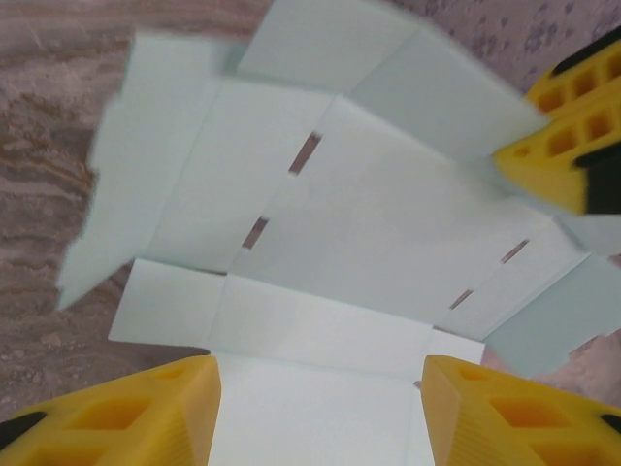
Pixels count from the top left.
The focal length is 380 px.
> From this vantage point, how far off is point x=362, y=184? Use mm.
169 mm.
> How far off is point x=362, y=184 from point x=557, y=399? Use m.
0.116 m.
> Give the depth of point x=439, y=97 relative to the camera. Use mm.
135 mm.
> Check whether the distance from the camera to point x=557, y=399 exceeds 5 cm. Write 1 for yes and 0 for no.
1
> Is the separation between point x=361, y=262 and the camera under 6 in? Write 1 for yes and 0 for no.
0
